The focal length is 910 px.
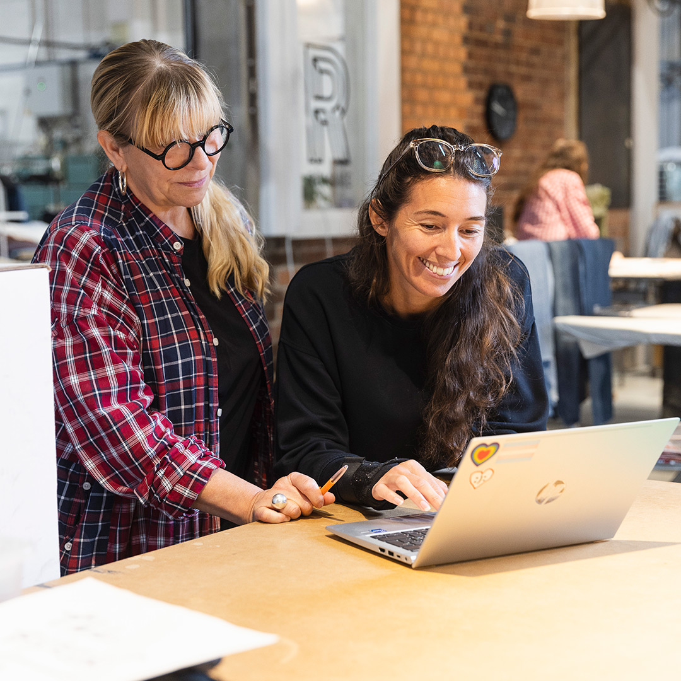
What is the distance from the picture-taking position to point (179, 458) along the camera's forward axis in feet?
4.75

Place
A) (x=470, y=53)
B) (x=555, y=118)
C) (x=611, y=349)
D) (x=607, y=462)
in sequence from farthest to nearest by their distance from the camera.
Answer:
(x=555, y=118)
(x=470, y=53)
(x=611, y=349)
(x=607, y=462)

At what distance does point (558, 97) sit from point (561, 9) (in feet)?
9.00

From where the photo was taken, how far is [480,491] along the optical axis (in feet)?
3.47

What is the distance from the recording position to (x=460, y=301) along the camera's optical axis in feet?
5.66

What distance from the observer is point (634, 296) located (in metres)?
5.92

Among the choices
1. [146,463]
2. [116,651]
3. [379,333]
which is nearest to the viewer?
[116,651]

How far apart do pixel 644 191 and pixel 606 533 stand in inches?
282

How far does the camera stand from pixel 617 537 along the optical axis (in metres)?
1.28

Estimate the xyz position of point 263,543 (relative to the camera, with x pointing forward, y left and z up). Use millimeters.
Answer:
(1250, 107, -280)

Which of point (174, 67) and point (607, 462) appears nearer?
point (607, 462)

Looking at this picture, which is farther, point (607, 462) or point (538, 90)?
point (538, 90)

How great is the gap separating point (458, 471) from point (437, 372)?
2.20 ft

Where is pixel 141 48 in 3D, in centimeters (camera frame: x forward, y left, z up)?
(163, 36, 52)

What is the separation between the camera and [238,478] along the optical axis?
4.80 feet

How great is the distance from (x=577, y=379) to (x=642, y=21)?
452 centimetres

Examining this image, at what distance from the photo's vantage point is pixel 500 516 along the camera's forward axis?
3.66 feet

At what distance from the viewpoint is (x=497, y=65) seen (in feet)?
21.0

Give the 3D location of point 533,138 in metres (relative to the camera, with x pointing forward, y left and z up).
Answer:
(6.97, -1.48, 1.56)

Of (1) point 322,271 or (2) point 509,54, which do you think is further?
(2) point 509,54

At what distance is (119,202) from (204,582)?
2.73 feet

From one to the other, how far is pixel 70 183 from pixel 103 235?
4.97 meters

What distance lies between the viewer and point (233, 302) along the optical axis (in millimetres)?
1767
